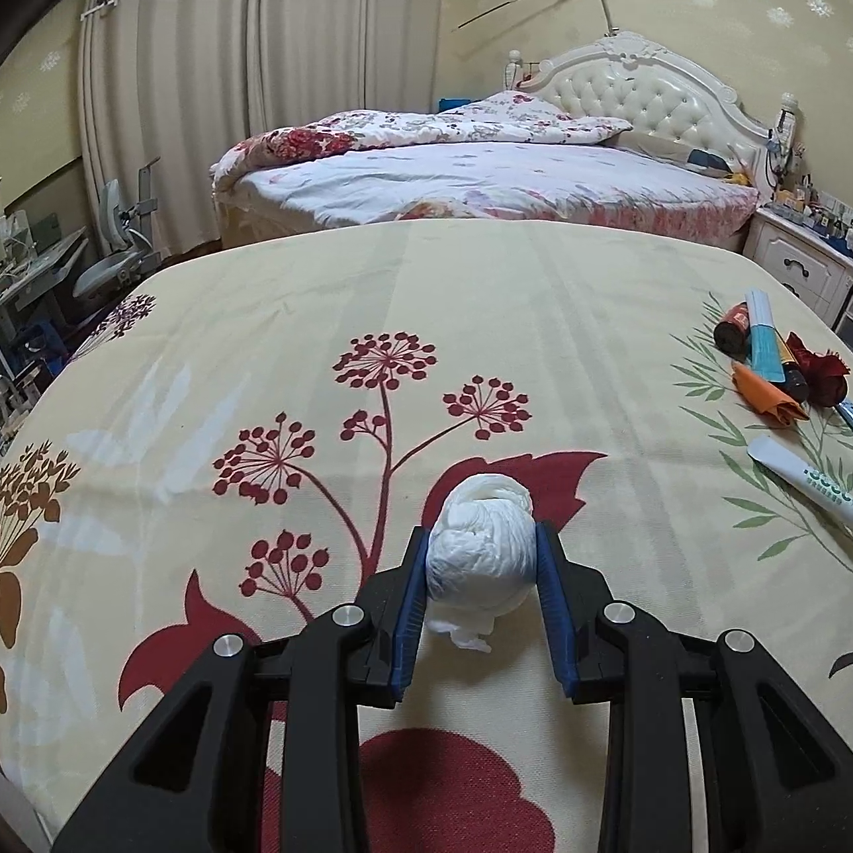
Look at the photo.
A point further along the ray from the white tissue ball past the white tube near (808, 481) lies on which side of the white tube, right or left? right
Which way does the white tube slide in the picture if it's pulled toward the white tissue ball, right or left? left
